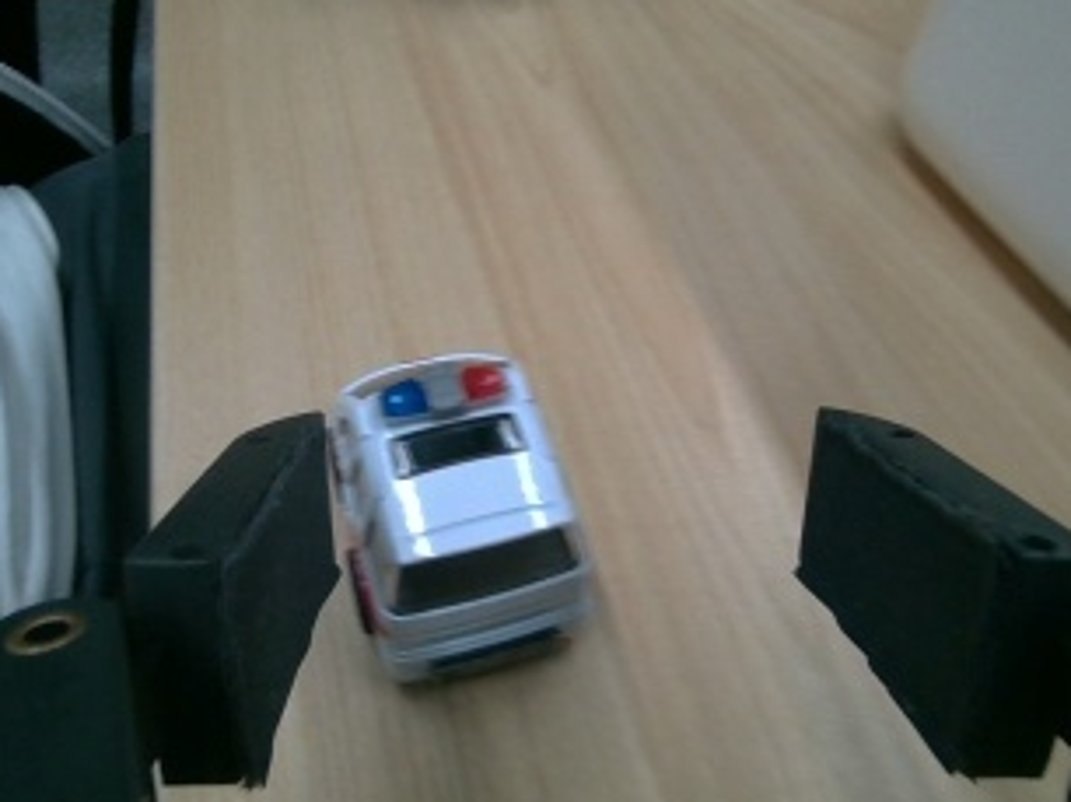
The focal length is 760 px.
Measured along its longest side, the toy police car is about 2 inches.
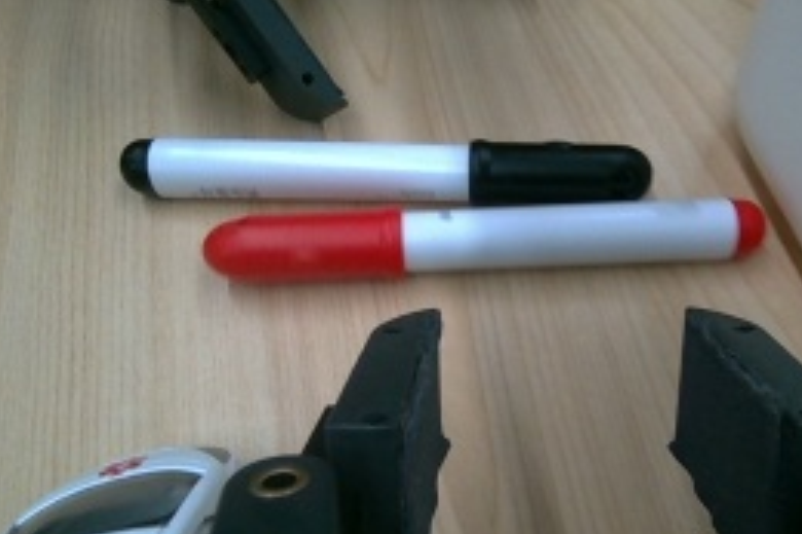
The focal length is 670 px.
Measured along its longest side, the red cap @ x=263, y=248 is about 2 inches.
